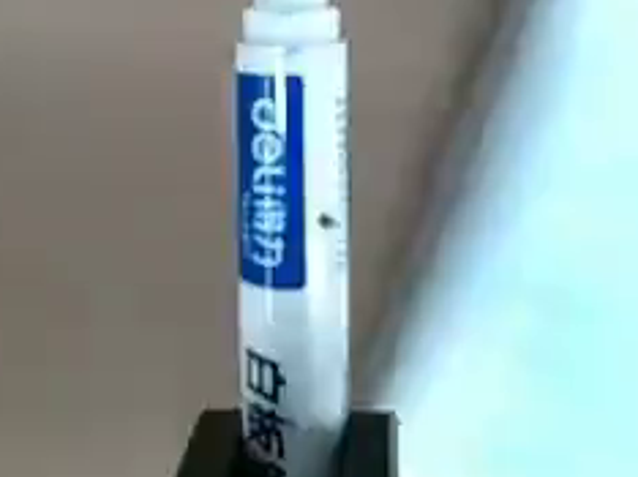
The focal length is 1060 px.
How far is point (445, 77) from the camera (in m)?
0.295
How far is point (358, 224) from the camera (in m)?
0.312
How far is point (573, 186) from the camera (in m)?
0.314
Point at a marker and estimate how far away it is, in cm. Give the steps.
Pixel: (293, 342)
Edges: (241, 302), (347, 300)
Size in the image = √((347 − 241)² + (302 − 300)²) = 106 px
Actual size ≈ 1.3 cm
Distance = focal length × actual size / size in the image = 1060 × 1.3 / 106 = 13.0 cm
